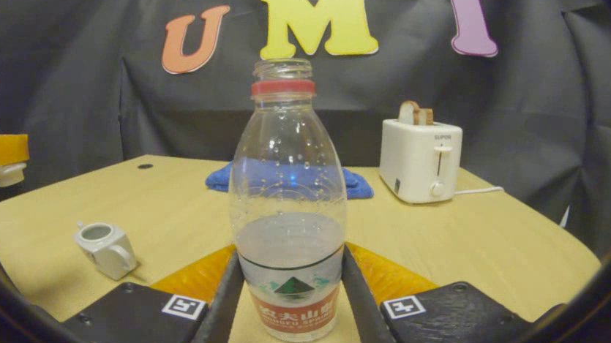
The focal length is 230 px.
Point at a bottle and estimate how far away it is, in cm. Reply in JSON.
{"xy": [285, 184], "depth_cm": 9.3}
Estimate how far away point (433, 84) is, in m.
0.526
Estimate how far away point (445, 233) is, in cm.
27.1
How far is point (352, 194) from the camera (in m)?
0.443
